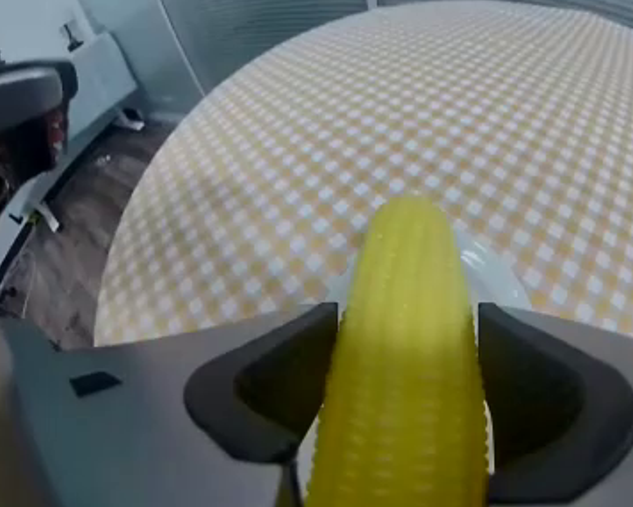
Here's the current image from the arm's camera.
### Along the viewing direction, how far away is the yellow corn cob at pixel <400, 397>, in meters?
The depth is 0.089 m.

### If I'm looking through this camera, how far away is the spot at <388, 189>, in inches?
Its depth is about 7.7 in.

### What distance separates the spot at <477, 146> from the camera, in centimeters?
It's roughly 18.4 cm from the lens.

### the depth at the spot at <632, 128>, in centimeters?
Close to 12.8 cm.

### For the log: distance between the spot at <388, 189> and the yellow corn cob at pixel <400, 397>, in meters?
It comes to 0.147 m.

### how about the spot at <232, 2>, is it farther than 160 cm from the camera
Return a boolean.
False

